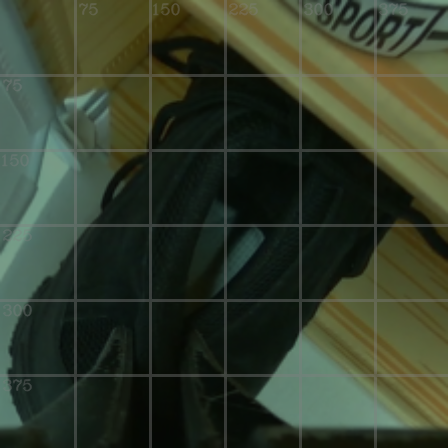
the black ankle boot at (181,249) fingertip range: 0.030 meters.
